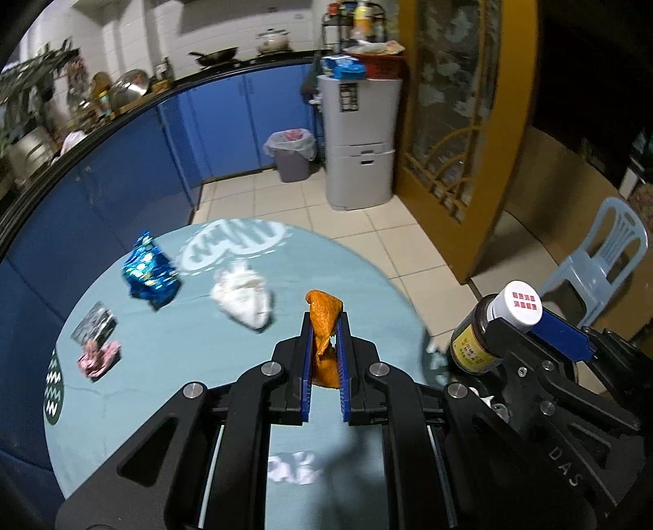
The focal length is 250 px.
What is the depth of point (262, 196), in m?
1.488
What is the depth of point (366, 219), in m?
1.280
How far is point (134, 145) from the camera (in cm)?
73.5
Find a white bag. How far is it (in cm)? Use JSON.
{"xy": [239, 289], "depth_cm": 24.7}
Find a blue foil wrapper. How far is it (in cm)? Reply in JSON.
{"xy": [153, 280], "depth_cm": 25.6}
